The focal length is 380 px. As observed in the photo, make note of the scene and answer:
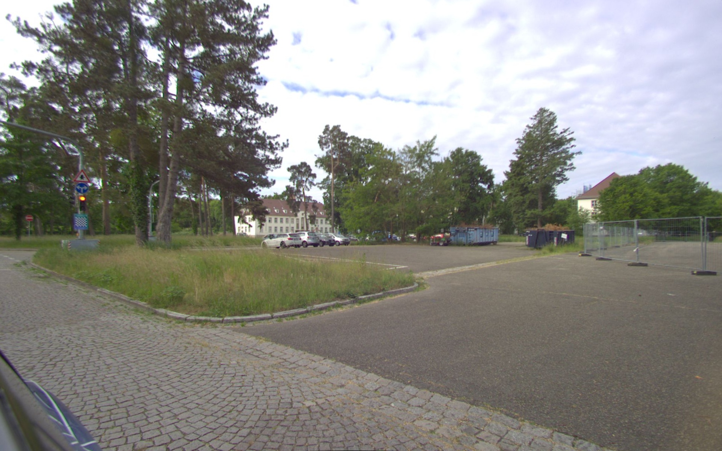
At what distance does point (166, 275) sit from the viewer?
8412 millimetres

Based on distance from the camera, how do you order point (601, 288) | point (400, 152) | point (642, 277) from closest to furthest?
point (601, 288) → point (642, 277) → point (400, 152)

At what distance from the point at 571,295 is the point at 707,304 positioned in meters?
2.44

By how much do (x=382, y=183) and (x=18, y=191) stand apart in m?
38.2

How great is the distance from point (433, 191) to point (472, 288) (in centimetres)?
2686

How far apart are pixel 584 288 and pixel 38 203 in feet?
173

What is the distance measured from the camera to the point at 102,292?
9832mm

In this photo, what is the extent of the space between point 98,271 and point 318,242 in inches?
1016

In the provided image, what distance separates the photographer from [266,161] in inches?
1061

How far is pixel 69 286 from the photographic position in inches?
457

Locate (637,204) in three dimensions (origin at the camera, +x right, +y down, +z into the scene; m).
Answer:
(48.21, -3.32, 64.20)

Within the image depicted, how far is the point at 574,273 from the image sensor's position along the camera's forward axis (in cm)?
1319

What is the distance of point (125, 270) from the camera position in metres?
10.9

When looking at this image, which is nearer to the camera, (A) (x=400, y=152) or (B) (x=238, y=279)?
(B) (x=238, y=279)

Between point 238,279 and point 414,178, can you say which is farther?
point 414,178

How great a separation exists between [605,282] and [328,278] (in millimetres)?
8268

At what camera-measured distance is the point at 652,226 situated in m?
68.2

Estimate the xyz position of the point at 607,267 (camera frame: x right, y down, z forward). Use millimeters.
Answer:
(10490, 1759, 15582)

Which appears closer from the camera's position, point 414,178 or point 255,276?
point 255,276

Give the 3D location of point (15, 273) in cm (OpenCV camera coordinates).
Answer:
(-1320, 184, 1459)

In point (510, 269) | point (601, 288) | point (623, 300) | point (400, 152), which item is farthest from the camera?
point (400, 152)

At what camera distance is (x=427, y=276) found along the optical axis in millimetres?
13485

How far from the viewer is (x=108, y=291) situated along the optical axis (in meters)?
9.71
